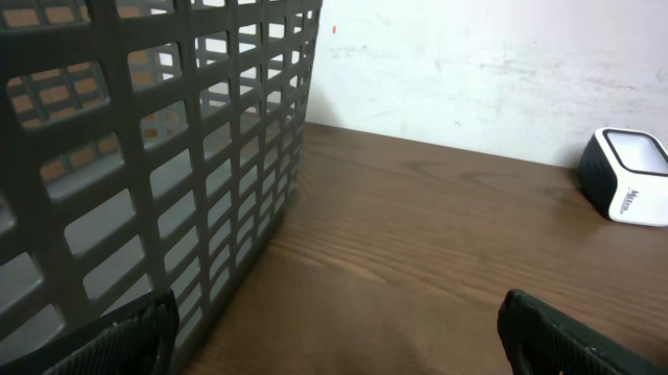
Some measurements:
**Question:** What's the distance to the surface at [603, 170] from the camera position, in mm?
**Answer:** Close to 437 mm.

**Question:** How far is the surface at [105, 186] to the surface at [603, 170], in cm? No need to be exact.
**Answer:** 54 cm or so.

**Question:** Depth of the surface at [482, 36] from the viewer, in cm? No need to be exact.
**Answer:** It's about 50 cm away.

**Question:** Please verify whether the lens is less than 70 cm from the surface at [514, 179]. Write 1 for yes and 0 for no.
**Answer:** 1

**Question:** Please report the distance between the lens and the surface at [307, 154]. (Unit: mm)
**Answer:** I'd estimate 521 mm.

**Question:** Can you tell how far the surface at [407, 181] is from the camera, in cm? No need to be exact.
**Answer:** 48 cm or so.

